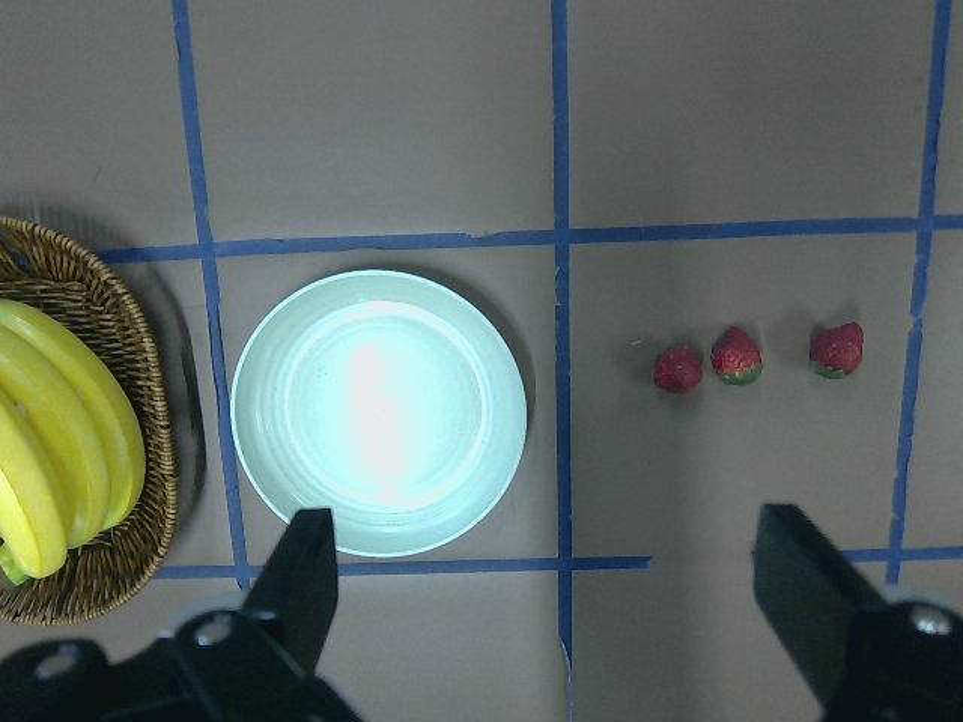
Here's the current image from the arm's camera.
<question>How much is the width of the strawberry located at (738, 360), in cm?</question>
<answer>3.4 centimetres</answer>
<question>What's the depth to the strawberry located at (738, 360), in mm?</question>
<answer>453 millimetres</answer>
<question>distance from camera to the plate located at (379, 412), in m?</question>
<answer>0.485 metres</answer>
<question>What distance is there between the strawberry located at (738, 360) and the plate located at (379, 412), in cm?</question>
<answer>24.0 centimetres</answer>
